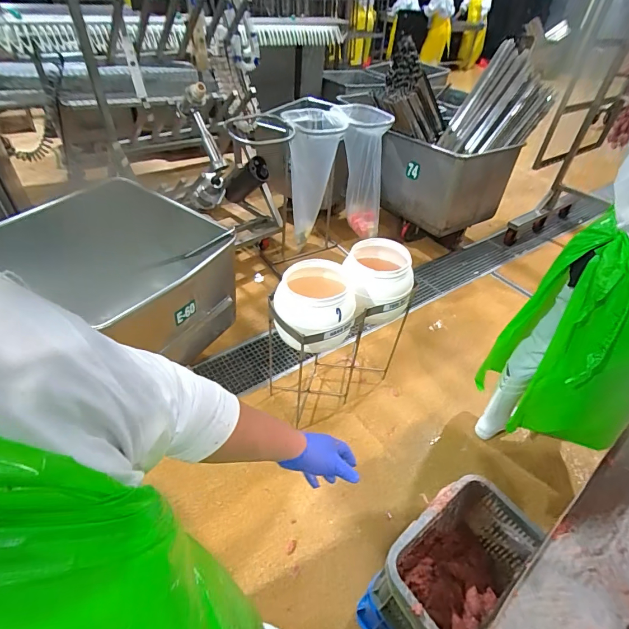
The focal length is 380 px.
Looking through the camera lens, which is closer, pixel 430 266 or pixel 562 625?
pixel 562 625

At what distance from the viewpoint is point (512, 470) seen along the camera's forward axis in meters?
1.54

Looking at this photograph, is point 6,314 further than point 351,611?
No

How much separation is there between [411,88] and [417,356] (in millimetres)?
1528

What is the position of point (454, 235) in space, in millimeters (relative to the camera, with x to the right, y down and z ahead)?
(968, -547, 2624)

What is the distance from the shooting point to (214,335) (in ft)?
5.32

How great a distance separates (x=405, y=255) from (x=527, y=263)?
5.216 ft

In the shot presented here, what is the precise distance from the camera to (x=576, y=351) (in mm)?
1148

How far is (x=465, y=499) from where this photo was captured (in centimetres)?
101.9

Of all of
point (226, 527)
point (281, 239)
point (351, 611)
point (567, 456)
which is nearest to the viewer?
point (351, 611)

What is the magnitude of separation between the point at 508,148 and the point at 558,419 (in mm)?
1773

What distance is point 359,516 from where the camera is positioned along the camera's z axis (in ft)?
4.46

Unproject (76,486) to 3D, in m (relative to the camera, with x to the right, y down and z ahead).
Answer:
(-0.105, 0.076, 0.168)

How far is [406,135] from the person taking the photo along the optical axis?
91.52 inches

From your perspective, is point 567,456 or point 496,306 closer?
point 567,456

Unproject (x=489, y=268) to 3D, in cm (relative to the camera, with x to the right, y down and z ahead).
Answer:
(120.0, -31.3, 260.8)

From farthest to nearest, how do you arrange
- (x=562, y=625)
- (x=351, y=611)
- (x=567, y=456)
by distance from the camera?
(x=567, y=456) → (x=351, y=611) → (x=562, y=625)

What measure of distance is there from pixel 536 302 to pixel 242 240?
160.3cm

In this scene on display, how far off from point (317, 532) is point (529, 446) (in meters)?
0.97

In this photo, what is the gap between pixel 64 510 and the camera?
0.16 m

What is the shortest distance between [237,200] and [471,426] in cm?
183.6

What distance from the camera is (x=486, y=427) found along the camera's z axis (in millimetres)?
1583

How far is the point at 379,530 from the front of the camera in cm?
132.6
